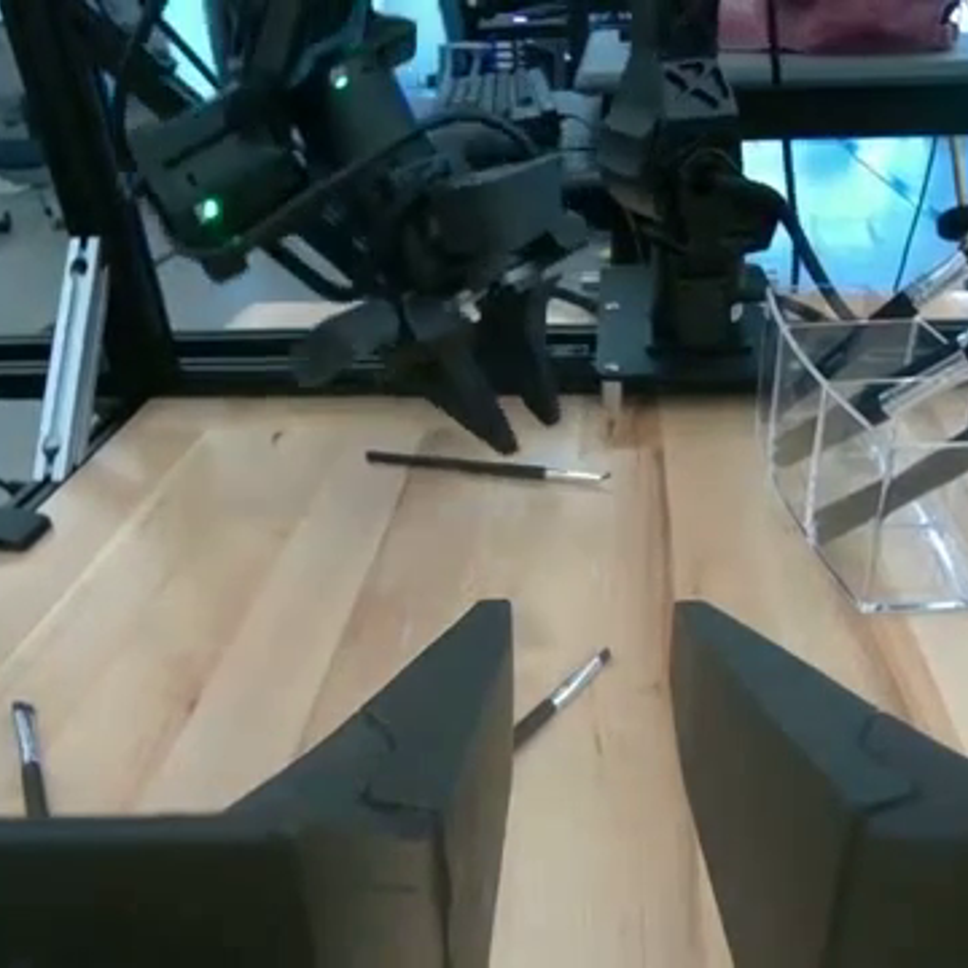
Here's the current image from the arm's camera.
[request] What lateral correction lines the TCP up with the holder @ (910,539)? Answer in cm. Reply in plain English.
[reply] Best guess: 16.8 centimeters to the right.
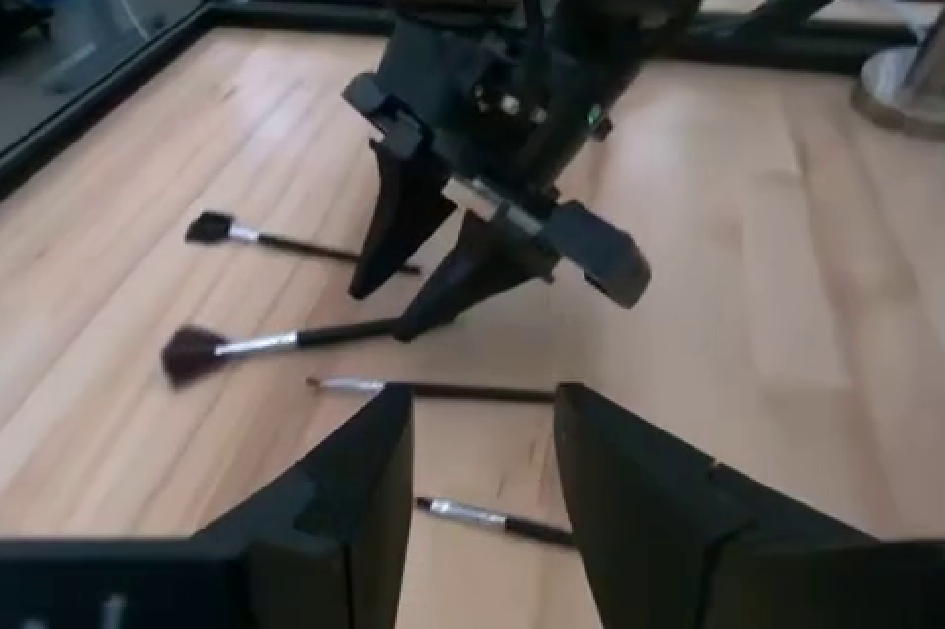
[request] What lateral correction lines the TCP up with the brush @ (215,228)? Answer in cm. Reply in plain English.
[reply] Best guess: 14.7 centimeters to the left.
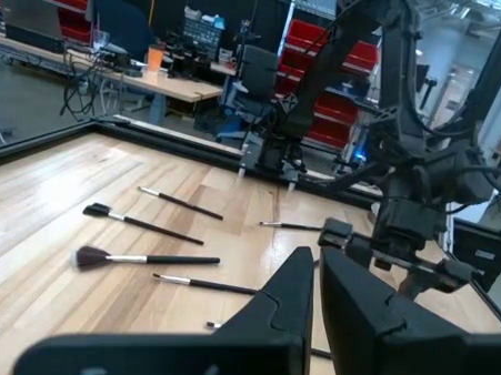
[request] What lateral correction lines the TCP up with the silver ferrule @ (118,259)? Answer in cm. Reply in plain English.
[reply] Best guess: 18.8 centimeters to the left.
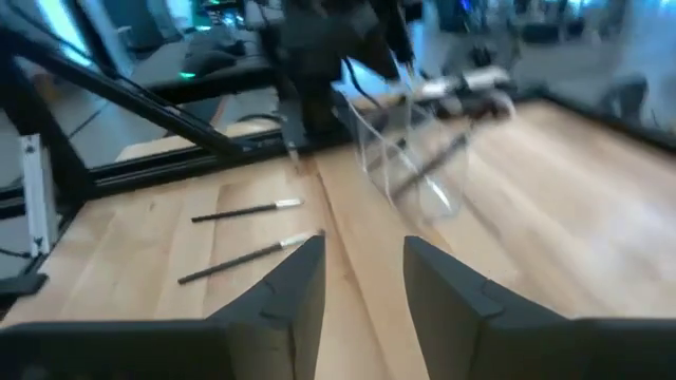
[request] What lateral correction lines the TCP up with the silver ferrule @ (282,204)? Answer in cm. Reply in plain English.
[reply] Best guess: 7.4 centimeters to the left.
